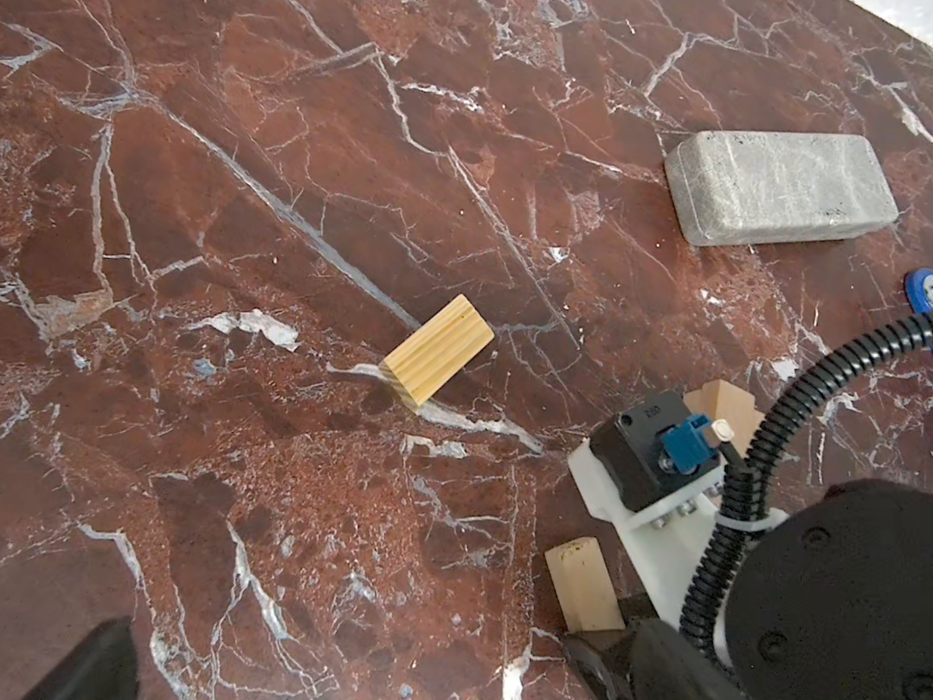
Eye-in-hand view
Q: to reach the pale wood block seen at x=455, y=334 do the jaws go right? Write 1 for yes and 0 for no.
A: 1
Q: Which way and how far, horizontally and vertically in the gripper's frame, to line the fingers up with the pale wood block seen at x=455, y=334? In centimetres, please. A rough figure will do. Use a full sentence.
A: The sideways and vertical offset from the gripper's axis to the pale wood block seen at x=455, y=334 is 4 centimetres to the right and 6 centimetres down.
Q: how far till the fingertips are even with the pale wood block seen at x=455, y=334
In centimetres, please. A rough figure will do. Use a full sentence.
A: The forward distance from the fingertips along the gripper's pointing direction to the pale wood block seen at x=455, y=334 is 22 centimetres.
